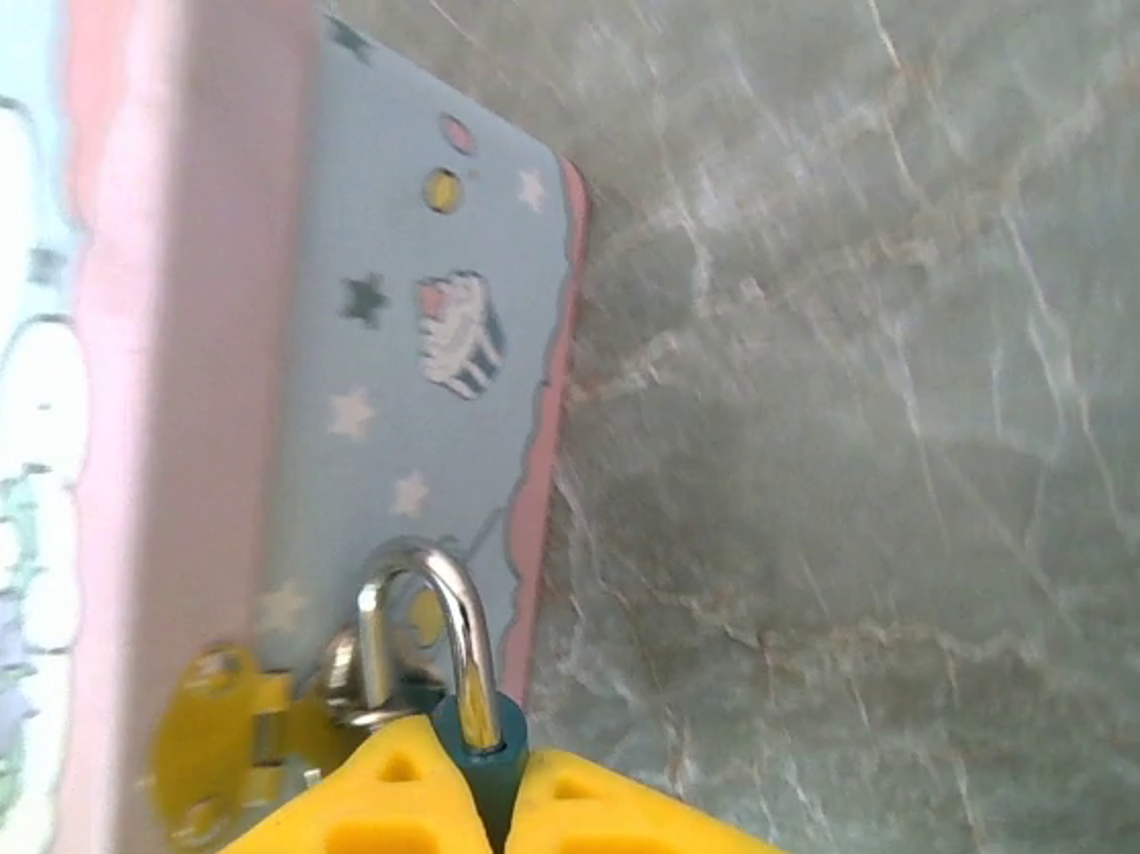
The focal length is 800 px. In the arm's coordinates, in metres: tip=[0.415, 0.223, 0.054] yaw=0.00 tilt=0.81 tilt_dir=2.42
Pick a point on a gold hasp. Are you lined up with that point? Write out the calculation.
Gold hasp: pixel (221, 746)
Spot straight below the gripper: (661, 722)
Offset right in the picture ~ -0.023 m
Offset up in the picture ~ 0.006 m, ignoring height (the point only appears below the landing spot because of the viewpoint)
Picture right, in the arm's axes = (cos(yaw), sin(yaw)) = (cos(0.00), sin(0.00)) = (1.000, 0.000)
Picture up, in the arm's axes = (-sin(yaw), cos(yaw)) = (0.000, 1.000)
Move = offset right * picture right + offset up * picture up = -0.023 * (1.000, 0.000) + 0.006 * (0.000, 1.000) = (-0.023, 0.006) m
New position = tip + move = (0.415, 0.223) + (-0.023, 0.006) = (0.392, 0.229) m
Distance to move = sqrt((-0.023)**2 + 0.006**2) = 0.024 m
Lined up (within 0.02 m)? 0.024 >= 0.02, so no
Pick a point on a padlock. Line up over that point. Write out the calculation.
Padlock: pixel (479, 736)
Spot straight below the gripper: (661, 722)
Offset right in the picture ~ 0.000 m
Offset up in the picture ~ 0.007 m
Picture right, in the arm's axes = (cos(yaw), sin(yaw)) = (cos(0.00), sin(0.00)) = (1.000, 0.000)
Picture up, in the arm's axes = (-sin(yaw), cos(yaw)) = (0.000, 1.000)
Move = offset right * picture right + offset up * picture up = 0.000 * (1.000, 0.000) + 0.007 * (0.000, 1.000) = (0.000, 0.007) m
New position = tip + move = (0.415, 0.223) + (0.000, 0.007) = (0.415, 0.230) m
Distance to move = sqrt(0.000**2 + 0.007**2) = 0.007 m
Lined up already (within 0.02 m)? 0.007 < 0.02, so yes
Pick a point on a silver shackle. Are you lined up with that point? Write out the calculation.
Silver shackle: pixel (464, 613)
Spot straight below the gripper: (661, 722)
Offset right in the picture ~ -0.004 m
Offset up in the picture ~ 0.020 m
Picture right, in the arm's axes = (cos(yaw), sin(yaw)) = (cos(0.00), sin(0.00)) = (1.000, 0.000)
Picture up, in the arm's axes = (-sin(yaw), cos(yaw)) = (0.000, 1.000)
Move = offset right * picture right + offset up * picture up = -0.004 * (1.000, 0.000) + 0.020 * (0.000, 1.000) = (-0.004, 0.020) m
New position = tip + move = (0.415, 0.223) + (-0.004, 0.020) = (0.411, 0.243) m
Distance to move = sqrt((-0.004)**2 + 0.020**2) = 0.02040 m
Lined up (within 0.02 m)? 0.02040 >= 0.02, so no
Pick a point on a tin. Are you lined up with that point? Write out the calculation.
Tin: pixel (401, 327)
Spot straight below the gripper: (661, 722)
Offset right in the picture ~ -0.016 m
Offset up in the picture ~ 0.056 m
Picture right, in the arm's axes = (cos(yaw), sin(yaw)) = (cos(0.00), sin(0.00)) = (1.000, 0.000)
Picture up, in the arm's axes = (-sin(yaw), cos(yaw)) = (0.000, 1.000)
Move = offset right * picture right + offset up * picture up = -0.016 * (1.000, 0.000) + 0.056 * (0.000, 1.000) = (-0.016, 0.056) m
New position = tip + move = (0.415, 0.223) + (-0.016, 0.056) = (0.399, 0.279) m
Distance to move = sqrt((-0.016)**2 + 0.056**2) = 0.058 m
Lined up (within 0.02 m)? 0.058 >= 0.02, so no
